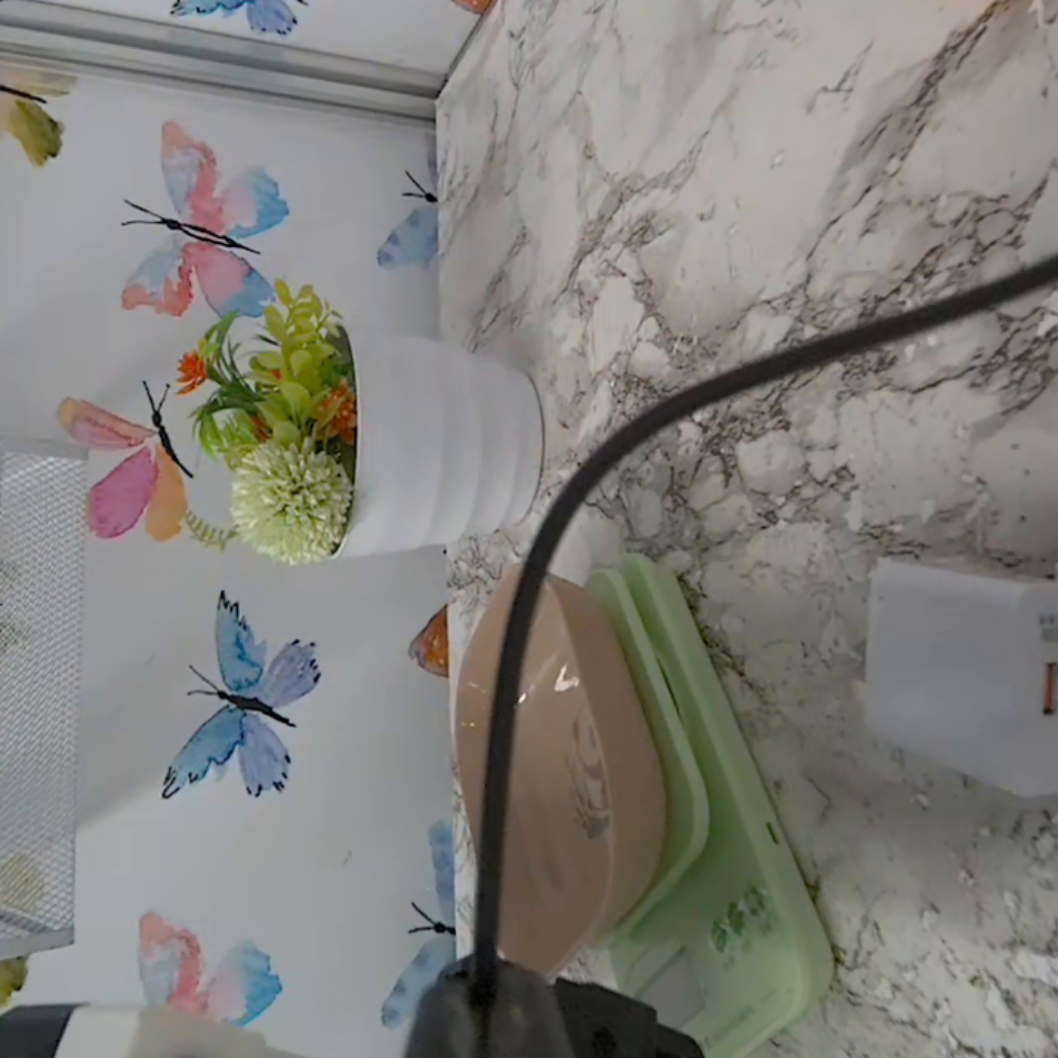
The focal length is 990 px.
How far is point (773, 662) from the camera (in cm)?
37.7
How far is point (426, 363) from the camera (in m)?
0.55
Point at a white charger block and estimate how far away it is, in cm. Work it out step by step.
Pixel: (977, 647)
Edges: (974, 779), (999, 577)
Size in pixels = √((999 - 974)² + (779 - 577)²) = 204 px
Actual size ≈ 5.0 cm
Depth = focal length × actual size / size in pixels = 990 × 5.0 / 204 = 24.3 cm
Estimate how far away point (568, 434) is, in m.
0.55
